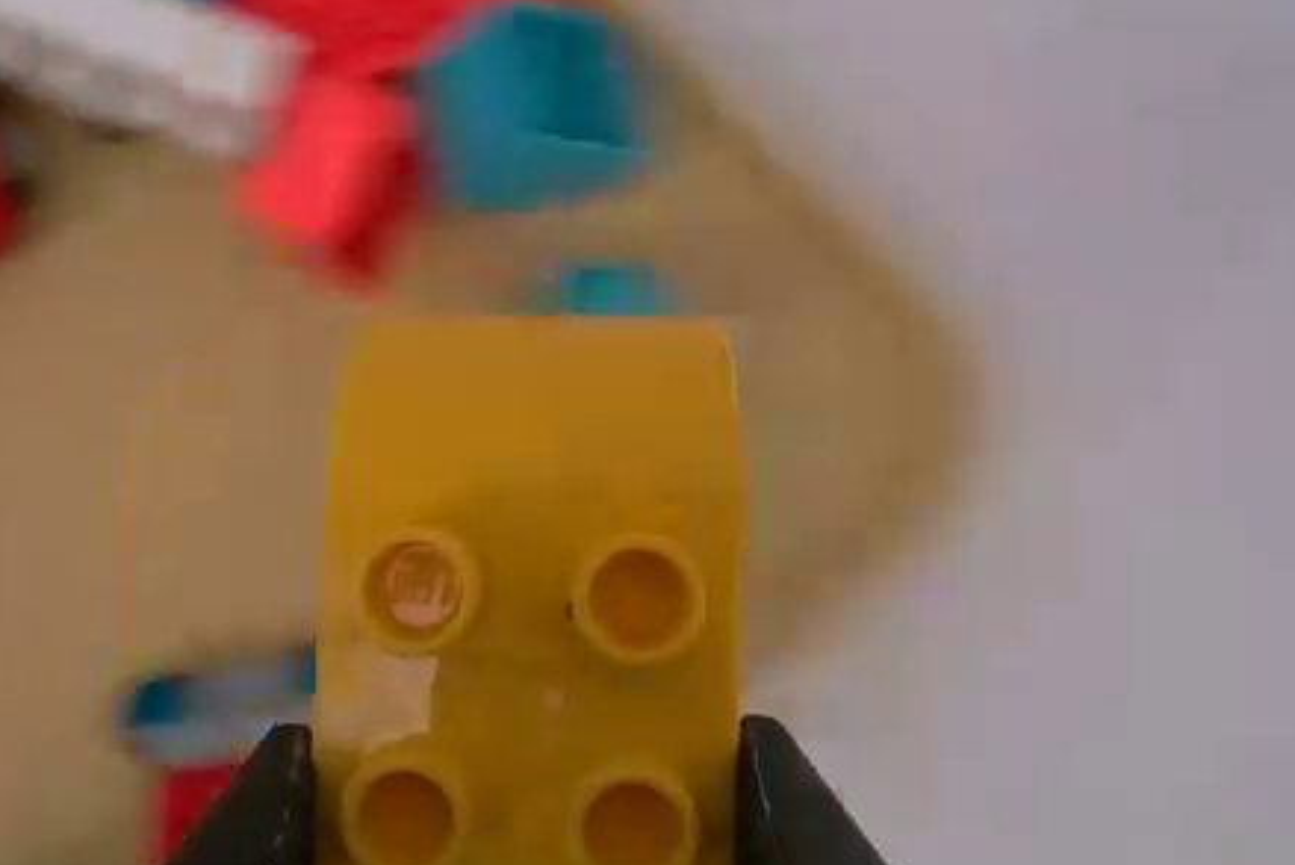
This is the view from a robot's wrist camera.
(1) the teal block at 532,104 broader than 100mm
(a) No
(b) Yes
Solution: (a)
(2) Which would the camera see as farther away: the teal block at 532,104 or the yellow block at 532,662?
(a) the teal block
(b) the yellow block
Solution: (a)
